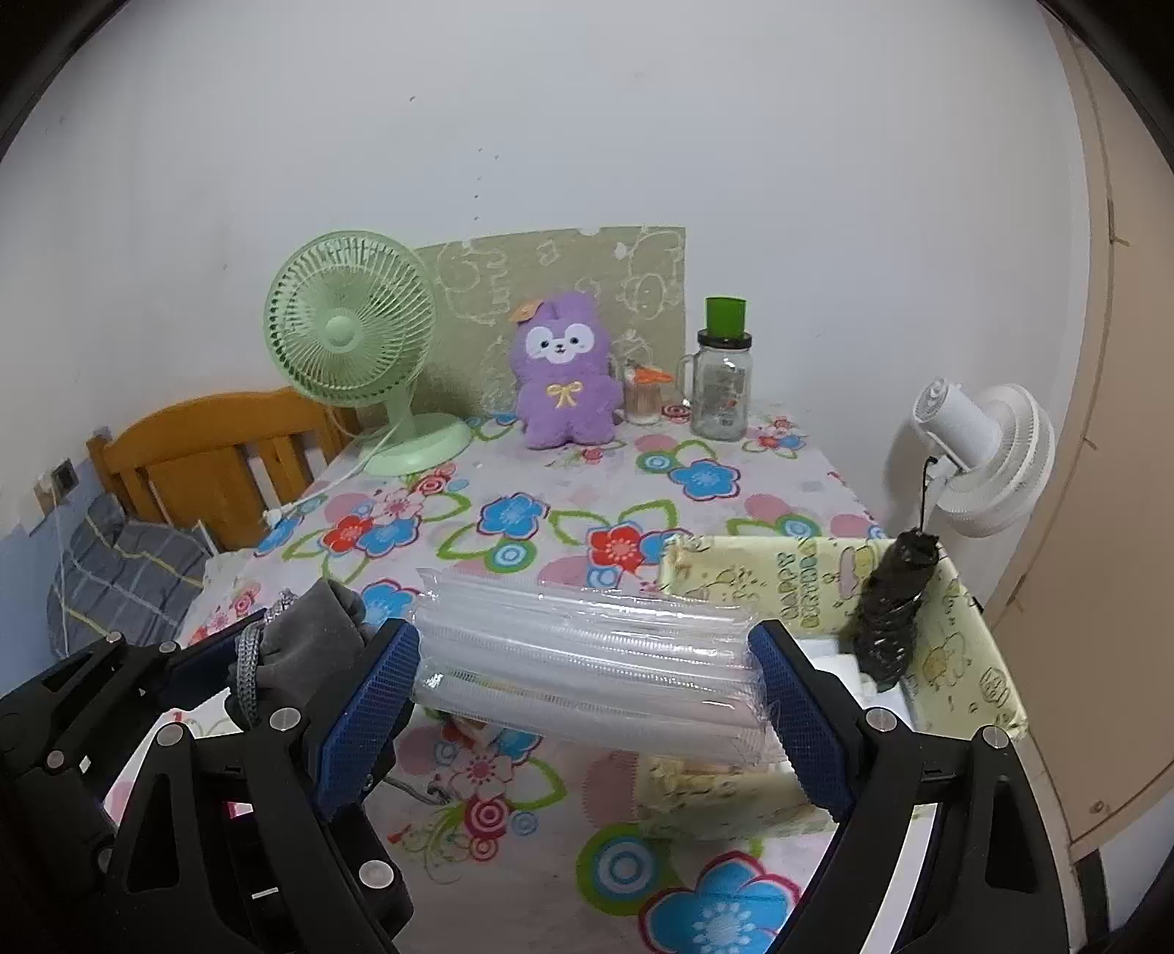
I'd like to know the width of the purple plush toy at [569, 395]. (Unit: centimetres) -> My estimate is 12.2cm.
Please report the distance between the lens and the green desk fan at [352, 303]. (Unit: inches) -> Estimated at 16.1in.
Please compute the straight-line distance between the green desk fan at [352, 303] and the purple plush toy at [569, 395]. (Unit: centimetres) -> Best guess: 28.9cm.
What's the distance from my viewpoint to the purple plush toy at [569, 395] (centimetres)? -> 56.3cm from the camera.
